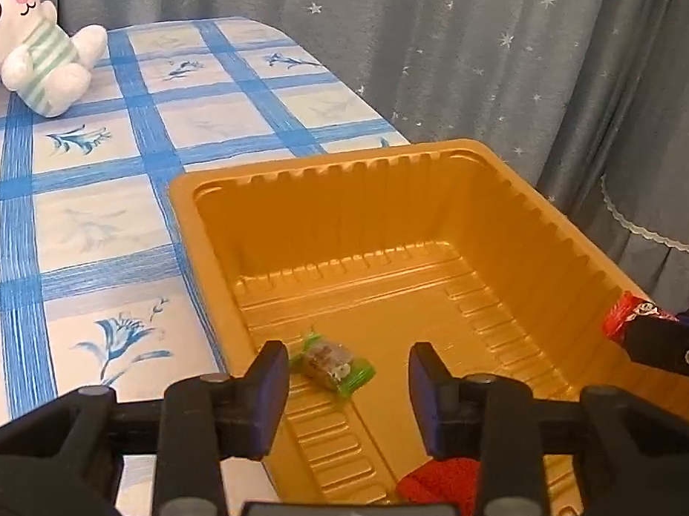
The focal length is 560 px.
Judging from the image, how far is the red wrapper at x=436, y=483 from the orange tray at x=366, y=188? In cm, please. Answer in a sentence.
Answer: Between the red wrapper and the orange tray, the distance is 18.7cm.
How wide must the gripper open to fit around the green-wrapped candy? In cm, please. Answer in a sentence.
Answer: The physical width of the green-wrapped candy comes out to 2.4cm.
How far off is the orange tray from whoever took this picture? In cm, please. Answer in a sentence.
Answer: Looking through the camera, the orange tray is about 34.9cm away.
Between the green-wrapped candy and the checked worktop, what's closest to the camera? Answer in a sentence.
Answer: Of the checked worktop and the green-wrapped candy, the one nearer the lens is the green-wrapped candy.
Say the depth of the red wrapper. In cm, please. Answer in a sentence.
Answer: The red wrapper sits 22.5cm from the camera.
